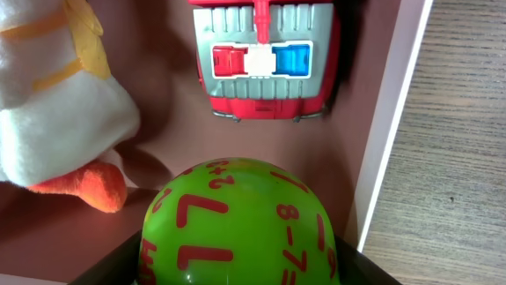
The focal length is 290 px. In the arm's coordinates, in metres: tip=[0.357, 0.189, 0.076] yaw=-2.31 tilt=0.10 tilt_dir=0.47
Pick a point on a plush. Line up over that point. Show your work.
Plush: pixel (52, 113)
Going straight down, the gripper lands at: (256, 142)
Error right in the image ≈ -0.081 m
Error up in the image ≈ 0.035 m
Image right, in the arm's axes = (cos(yaw), sin(yaw)) = (cos(-2.31), sin(-2.31)) = (-0.674, -0.739)
Image up, in the arm's axes = (-sin(yaw), cos(yaw)) = (0.739, -0.674)
Move = error right × image right + error up × image up = -0.081 × (-0.674, -0.739) + 0.035 × (0.739, -0.674) = (0.080, 0.036) m
New position = tip + move = (0.357, 0.189) + (0.080, 0.036) = (0.437, 0.225) m
Length of the move = √(0.080² + 0.036²) = 0.088 m
Already lined up (within 0.02 m)? 0.088 ≥ 0.02, so no
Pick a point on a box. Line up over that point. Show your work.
Box: pixel (38, 236)
Going straight down, the gripper lands at: (256, 142)
Error right in the image ≈ -0.116 m
Error up in the image ≈ -0.039 m
Image right, in the arm's axes = (cos(yaw), sin(yaw)) = (cos(-2.31), sin(-2.31)) = (-0.674, -0.739)
Image up, in the arm's axes = (-sin(yaw), cos(yaw)) = (0.739, -0.674)
Move = error right × image right + error up × image up = -0.116 × (-0.674, -0.739) + (-0.039) × (0.739, -0.674) = (0.049, 0.112) m
New position = tip + move = (0.357, 0.189) + (0.049, 0.112) = (0.406, 0.301) m
Length of the move = √(0.049² + 0.112²) = 0.122 m
Already lined up (within 0.02 m)? 0.122 ≥ 0.02, so no
